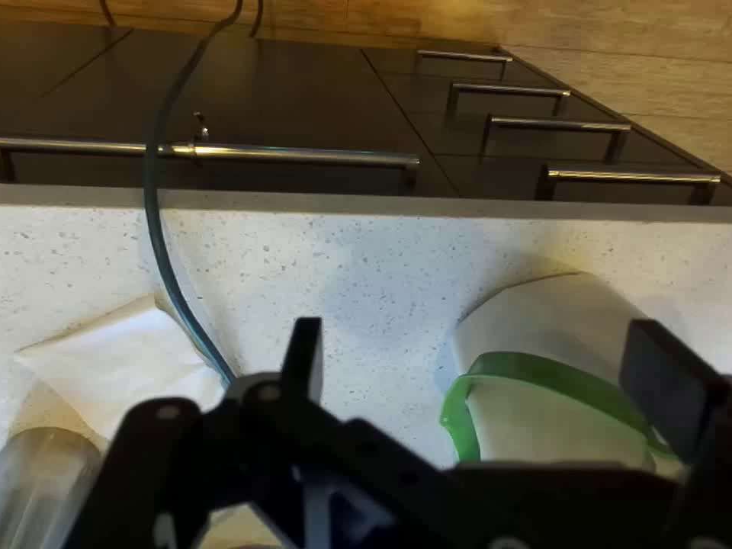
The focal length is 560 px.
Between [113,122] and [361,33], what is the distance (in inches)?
32.21

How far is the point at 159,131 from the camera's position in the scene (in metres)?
0.408

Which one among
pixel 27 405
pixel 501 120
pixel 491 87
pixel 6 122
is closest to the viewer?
pixel 27 405

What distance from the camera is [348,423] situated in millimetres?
98

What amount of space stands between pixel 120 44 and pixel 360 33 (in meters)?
0.522

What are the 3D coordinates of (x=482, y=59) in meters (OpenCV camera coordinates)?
(0.207, -0.382, 0.996)

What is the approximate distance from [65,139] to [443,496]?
17.20 inches

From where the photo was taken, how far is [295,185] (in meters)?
0.439

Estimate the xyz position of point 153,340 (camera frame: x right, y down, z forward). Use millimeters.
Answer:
(-162, 50, 427)

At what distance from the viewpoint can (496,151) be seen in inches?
22.77

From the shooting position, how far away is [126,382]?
1.454 feet

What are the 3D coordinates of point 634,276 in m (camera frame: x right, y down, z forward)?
(0.227, 0.002, 0.473)

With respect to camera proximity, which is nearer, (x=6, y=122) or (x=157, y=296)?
(x=157, y=296)

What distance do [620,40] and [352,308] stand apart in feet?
3.911

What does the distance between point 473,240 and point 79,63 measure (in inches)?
25.01

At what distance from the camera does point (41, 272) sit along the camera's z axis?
15.56 inches

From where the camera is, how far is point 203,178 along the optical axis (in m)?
0.428

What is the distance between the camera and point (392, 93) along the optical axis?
77.6 cm

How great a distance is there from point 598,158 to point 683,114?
1.023 metres

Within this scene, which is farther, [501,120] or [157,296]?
[501,120]

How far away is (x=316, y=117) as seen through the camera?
0.638 m

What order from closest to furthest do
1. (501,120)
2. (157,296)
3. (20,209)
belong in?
(20,209), (157,296), (501,120)
